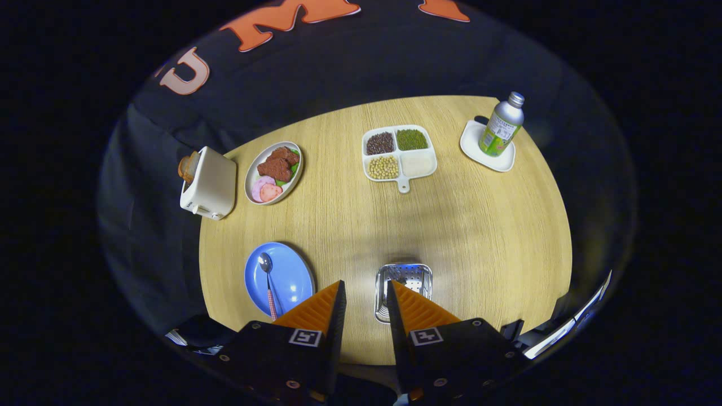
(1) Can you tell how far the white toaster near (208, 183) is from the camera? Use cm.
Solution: 36.3 cm.
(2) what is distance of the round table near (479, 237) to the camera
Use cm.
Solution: 29.2 cm.
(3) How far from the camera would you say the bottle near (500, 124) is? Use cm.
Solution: 23.8 cm.
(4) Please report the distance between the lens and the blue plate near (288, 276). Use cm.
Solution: 34.7 cm.
